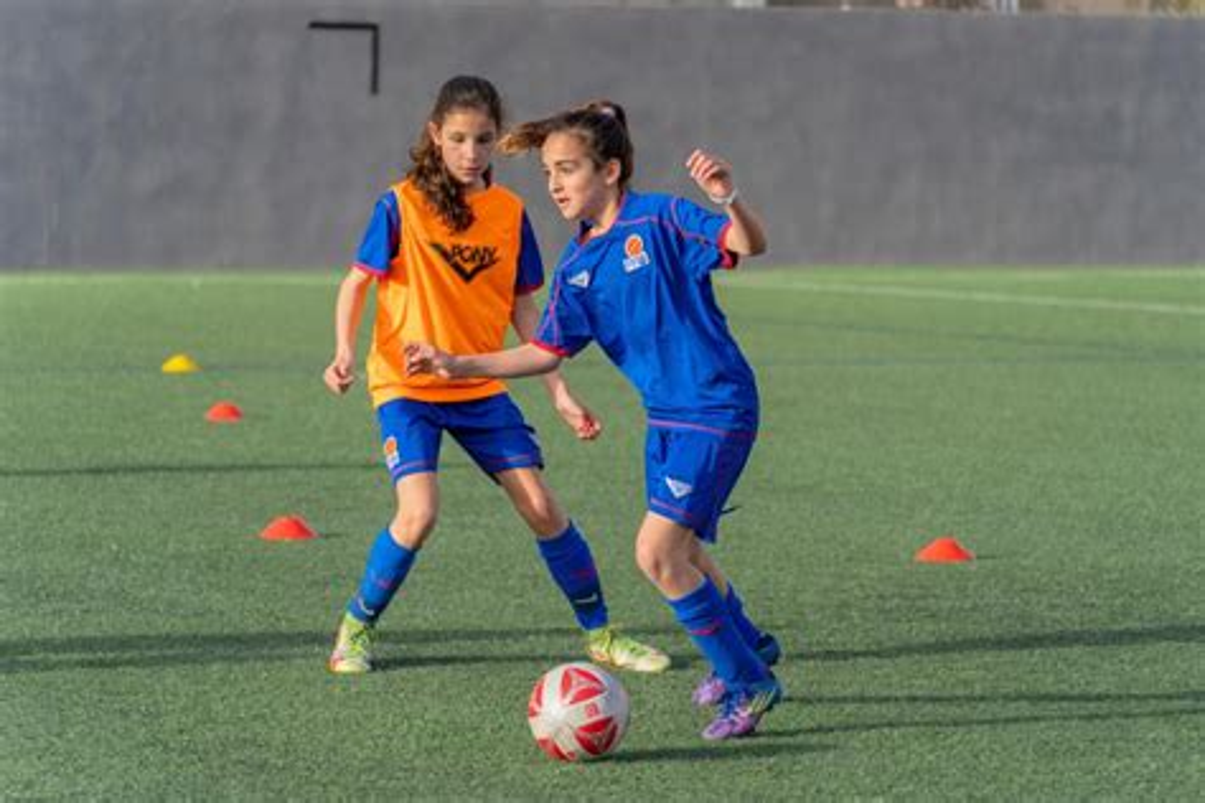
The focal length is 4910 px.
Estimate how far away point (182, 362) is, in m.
31.33
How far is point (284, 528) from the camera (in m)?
18.55
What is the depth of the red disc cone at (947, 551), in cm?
1792.2
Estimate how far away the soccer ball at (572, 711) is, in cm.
1178.1
